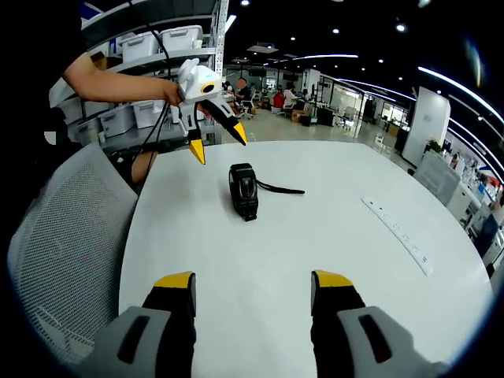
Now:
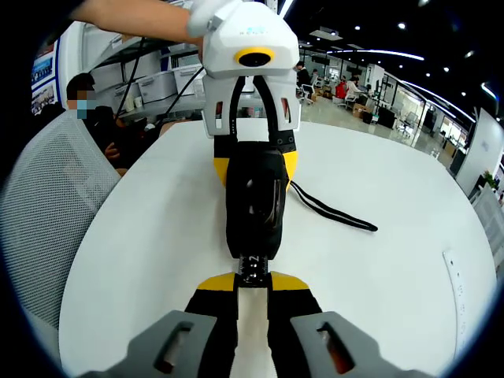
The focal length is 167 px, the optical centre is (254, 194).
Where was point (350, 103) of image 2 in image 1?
[288, 110]
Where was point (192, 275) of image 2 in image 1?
[221, 226]
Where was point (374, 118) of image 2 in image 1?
[313, 120]
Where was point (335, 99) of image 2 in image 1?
[274, 109]
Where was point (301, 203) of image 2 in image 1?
[260, 188]
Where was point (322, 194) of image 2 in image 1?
[269, 181]
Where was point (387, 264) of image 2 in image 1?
[315, 207]
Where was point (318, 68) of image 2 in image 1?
[255, 81]
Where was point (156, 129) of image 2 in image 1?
[126, 162]
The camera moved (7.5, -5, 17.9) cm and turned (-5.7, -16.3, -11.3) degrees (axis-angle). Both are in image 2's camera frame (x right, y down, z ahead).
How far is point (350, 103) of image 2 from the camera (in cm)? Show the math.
Match in image 1: (288, 110)
Lens distortion: too large to triangulate
Depth ≈ 367.5 cm
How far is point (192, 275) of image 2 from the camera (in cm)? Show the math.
Match in image 1: (221, 226)
Lens distortion: too large to triangulate
Depth ≈ 13.4 cm
